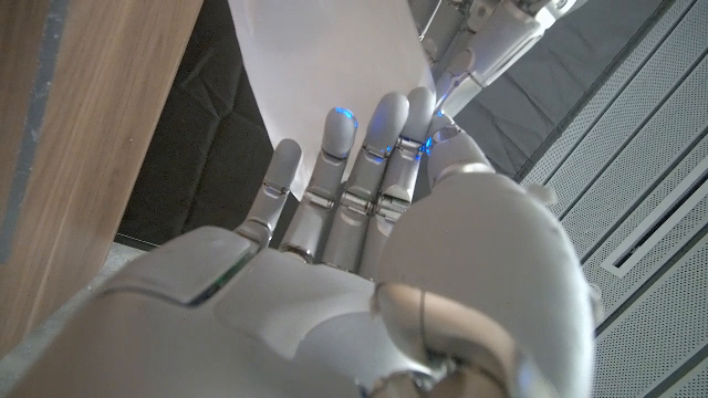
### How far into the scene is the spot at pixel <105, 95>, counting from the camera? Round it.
Seen from the camera, the spot at pixel <105, 95> lies at a depth of 13 in.

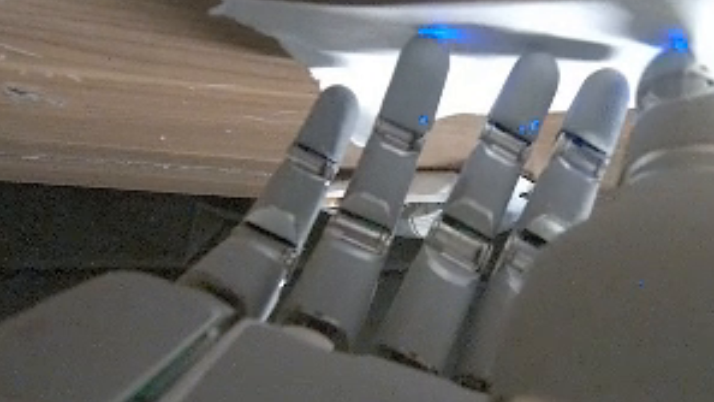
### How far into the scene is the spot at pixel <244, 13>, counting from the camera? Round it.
Seen from the camera, the spot at pixel <244, 13> lies at a depth of 6 in.

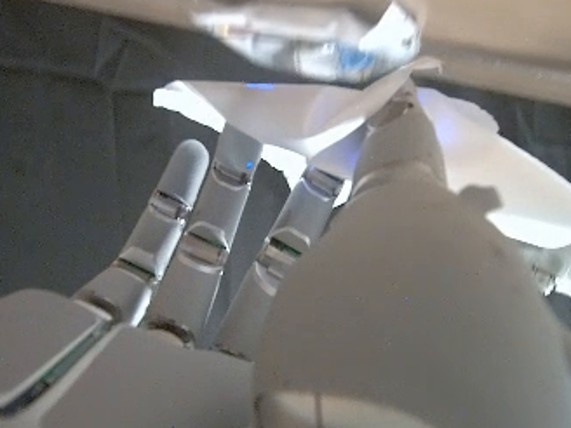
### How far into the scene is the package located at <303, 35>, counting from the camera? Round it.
Seen from the camera, the package located at <303, 35> lies at a depth of 13 in.

